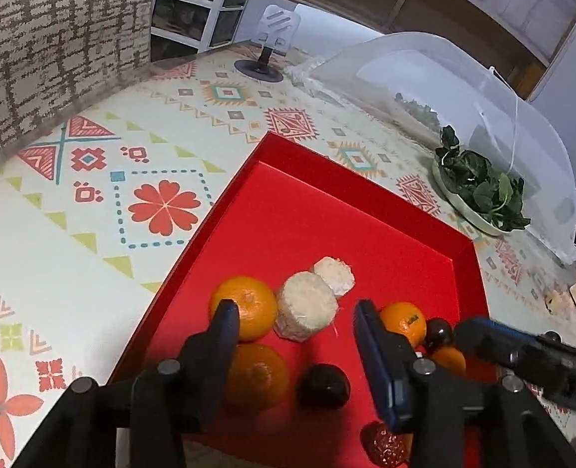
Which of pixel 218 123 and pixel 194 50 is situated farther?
pixel 194 50

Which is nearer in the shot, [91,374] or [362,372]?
[91,374]

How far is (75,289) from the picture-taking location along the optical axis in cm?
14.7

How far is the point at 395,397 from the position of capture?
0.066 m

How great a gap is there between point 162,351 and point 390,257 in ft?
0.659

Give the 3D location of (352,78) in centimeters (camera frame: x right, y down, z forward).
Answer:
(10.6, -25.9, 45.9)

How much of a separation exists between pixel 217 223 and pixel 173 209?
3.6 cm

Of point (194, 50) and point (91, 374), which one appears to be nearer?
point (91, 374)

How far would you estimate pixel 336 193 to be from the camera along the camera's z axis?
0.283 meters

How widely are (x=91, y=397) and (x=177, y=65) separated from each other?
42.8 cm

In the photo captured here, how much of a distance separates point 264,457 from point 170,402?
0.097m

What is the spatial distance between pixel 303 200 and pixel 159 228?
0.125 m

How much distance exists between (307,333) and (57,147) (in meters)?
0.250

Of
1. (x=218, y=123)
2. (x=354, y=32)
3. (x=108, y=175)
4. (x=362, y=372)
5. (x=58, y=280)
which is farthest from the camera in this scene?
(x=354, y=32)

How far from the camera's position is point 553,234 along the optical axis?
18.21 inches

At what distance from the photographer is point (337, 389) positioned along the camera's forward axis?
0.478ft

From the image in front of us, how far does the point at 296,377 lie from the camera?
0.165 meters

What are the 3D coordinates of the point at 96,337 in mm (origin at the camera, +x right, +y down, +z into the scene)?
(-105, 57, 137)

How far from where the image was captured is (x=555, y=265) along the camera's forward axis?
1.528 feet

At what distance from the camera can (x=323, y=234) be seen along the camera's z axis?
250mm

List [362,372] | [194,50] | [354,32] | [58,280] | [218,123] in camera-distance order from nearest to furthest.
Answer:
[58,280], [362,372], [218,123], [354,32], [194,50]

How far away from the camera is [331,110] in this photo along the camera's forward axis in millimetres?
436

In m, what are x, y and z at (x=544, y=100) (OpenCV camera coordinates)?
(1.300, -0.672, 1.037)
